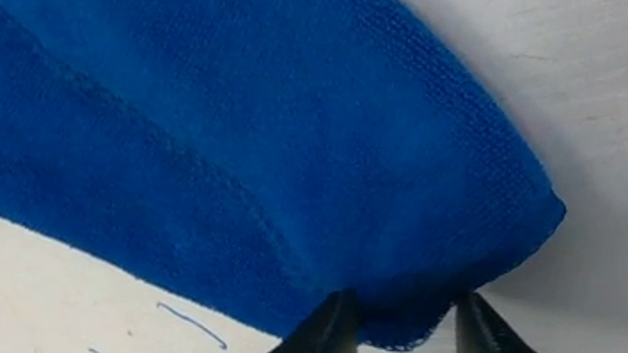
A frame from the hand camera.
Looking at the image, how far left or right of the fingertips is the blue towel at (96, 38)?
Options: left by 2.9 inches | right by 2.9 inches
left by 2.9 inches
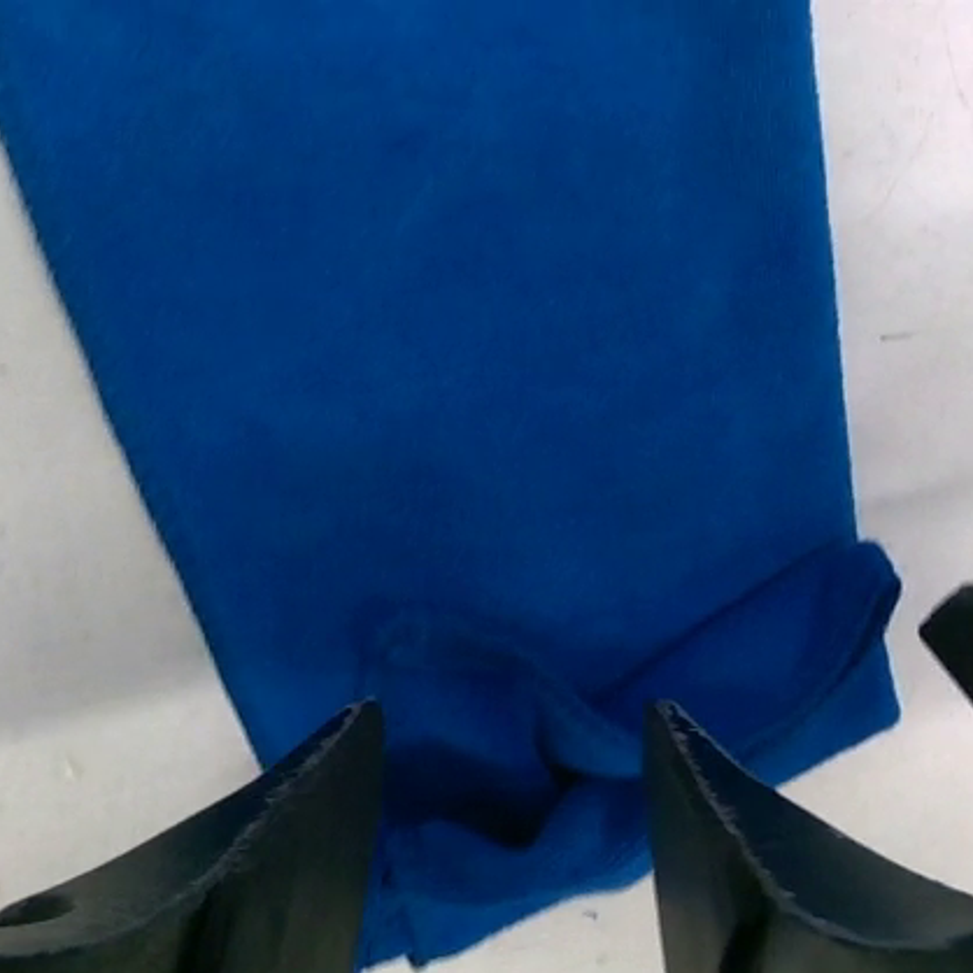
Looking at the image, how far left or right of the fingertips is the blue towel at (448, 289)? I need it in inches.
Left by 0.5 inches
